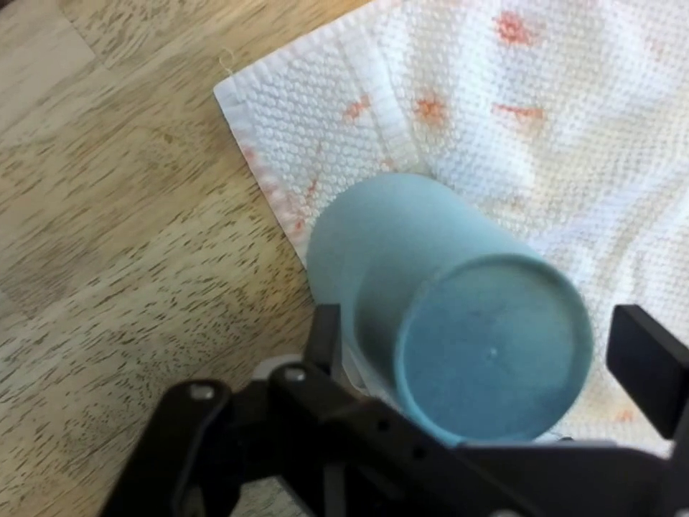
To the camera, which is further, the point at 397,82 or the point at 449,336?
the point at 397,82

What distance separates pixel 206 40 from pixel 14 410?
19.8 cm

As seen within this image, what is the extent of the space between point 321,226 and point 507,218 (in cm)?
9.3

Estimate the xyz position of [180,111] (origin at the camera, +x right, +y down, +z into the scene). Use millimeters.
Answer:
(-74, -67, 245)

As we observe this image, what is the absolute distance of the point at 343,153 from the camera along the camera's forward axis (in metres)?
0.249

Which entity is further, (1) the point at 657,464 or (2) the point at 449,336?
(2) the point at 449,336

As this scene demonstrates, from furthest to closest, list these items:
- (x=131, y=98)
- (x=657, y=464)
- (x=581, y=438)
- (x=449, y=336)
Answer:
(x=581, y=438), (x=131, y=98), (x=449, y=336), (x=657, y=464)

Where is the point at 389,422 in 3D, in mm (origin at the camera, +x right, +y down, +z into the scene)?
(8, 29, 92)

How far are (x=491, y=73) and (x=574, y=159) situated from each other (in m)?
0.059

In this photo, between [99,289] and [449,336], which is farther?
[99,289]

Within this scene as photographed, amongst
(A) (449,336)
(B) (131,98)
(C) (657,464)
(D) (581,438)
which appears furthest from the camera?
(D) (581,438)

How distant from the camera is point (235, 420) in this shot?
108 mm

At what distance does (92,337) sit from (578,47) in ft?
0.887

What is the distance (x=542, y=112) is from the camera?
24.8 centimetres

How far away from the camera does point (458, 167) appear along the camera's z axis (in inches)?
9.86

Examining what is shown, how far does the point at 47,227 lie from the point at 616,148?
0.898 ft

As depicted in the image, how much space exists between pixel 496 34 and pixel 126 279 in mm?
208

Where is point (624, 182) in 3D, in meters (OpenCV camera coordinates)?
(0.141, -0.039, 0.257)

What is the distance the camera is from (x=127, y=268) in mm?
257

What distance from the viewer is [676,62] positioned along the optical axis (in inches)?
9.75

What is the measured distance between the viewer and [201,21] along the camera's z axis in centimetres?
23.7

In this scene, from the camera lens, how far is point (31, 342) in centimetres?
25.9

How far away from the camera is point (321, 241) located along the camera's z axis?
22.5cm
